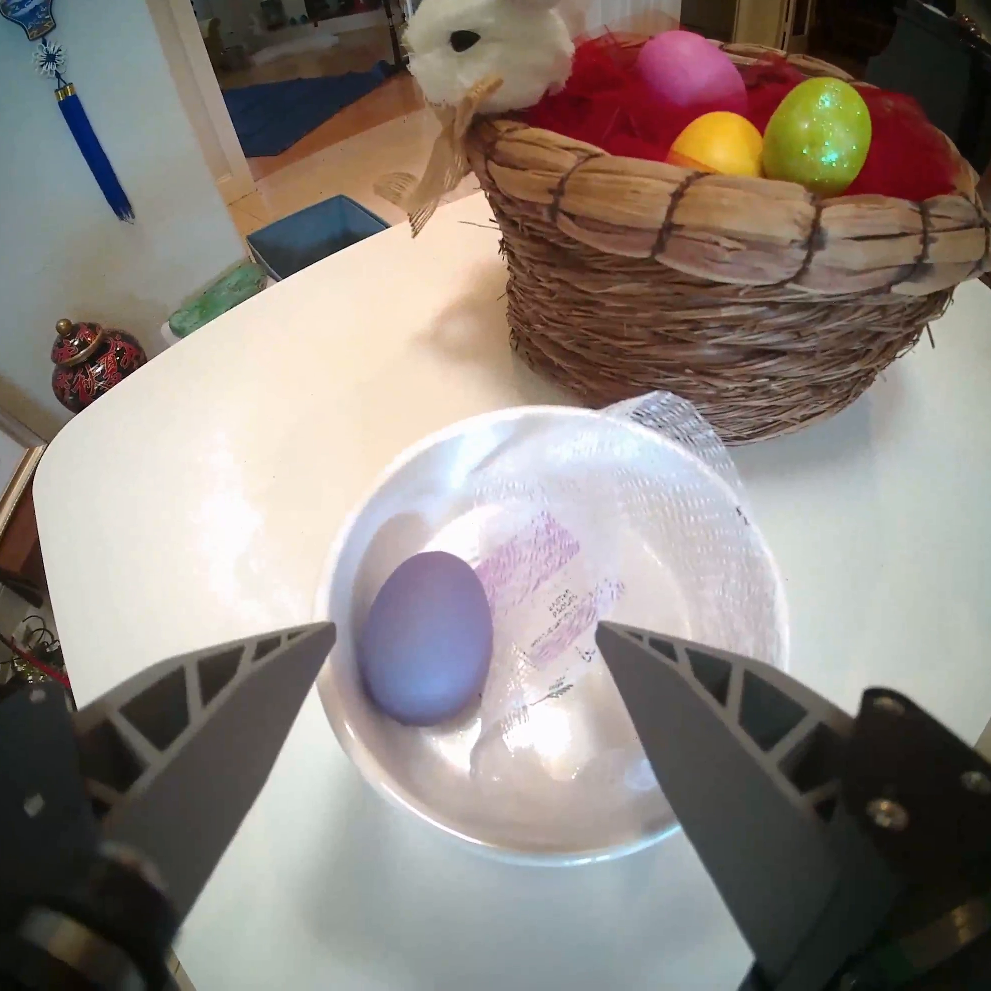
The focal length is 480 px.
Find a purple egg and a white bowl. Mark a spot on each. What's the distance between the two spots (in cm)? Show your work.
Purple egg: at (427, 628), depth ≈ 14.2 cm
White bowl: at (547, 786), depth ≈ 13.0 cm
Gap across the image ≈ 5.4 cm
Depth gap = 14.2 - 13.0 = 1.2 cm
Straight-line distance = √(gap across the image² + depth gap²) = √(5.4² + 1.2²) = 5.5 cm
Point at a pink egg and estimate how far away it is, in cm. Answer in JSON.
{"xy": [685, 67], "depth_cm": 16.7}
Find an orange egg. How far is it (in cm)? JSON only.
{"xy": [720, 139], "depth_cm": 14.8}
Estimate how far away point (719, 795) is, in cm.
7.0
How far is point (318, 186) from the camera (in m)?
2.21
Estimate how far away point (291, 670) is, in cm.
9.7
